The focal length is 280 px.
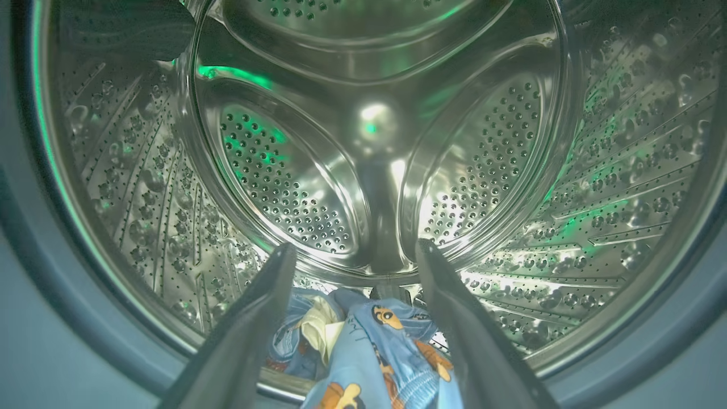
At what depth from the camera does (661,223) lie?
0.240 meters

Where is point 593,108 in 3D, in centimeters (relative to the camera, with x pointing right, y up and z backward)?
(28.0, 13.4, -32.7)

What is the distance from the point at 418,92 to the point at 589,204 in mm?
245

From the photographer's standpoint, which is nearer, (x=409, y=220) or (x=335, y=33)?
(x=335, y=33)

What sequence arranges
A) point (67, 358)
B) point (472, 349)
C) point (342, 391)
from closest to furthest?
point (472, 349) < point (67, 358) < point (342, 391)

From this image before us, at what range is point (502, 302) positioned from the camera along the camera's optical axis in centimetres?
35.5

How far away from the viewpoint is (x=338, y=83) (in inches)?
13.87

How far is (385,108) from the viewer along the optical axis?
358 millimetres

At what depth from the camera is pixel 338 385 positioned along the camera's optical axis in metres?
0.152

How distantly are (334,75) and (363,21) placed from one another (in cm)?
6.9

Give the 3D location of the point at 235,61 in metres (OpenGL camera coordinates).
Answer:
(-0.160, 0.196, -0.341)

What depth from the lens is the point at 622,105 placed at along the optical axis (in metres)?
0.293

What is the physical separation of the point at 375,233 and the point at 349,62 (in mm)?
243

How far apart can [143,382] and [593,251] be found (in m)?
0.396

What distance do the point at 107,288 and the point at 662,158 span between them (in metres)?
0.442

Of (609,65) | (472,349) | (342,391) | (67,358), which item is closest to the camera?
(472,349)

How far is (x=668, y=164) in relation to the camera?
0.244 m

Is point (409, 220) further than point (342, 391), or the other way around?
point (409, 220)

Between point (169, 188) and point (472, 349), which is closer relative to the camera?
point (472, 349)

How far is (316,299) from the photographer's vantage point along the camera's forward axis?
0.937 feet

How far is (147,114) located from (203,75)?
3.62 inches

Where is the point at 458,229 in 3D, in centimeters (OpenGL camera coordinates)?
(15.4, -1.8, -45.3)

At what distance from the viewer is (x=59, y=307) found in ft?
0.370
